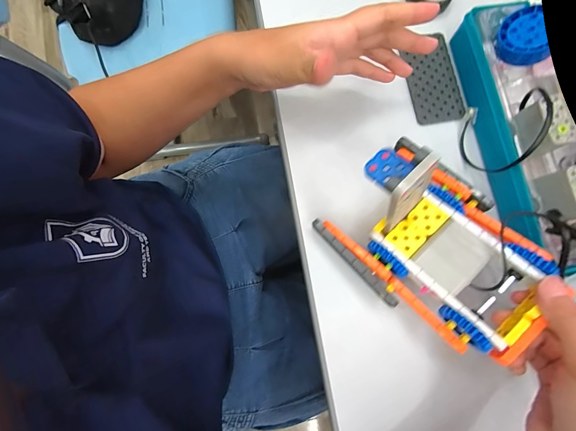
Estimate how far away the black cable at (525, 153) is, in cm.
26.9
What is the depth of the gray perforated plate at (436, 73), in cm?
30.7
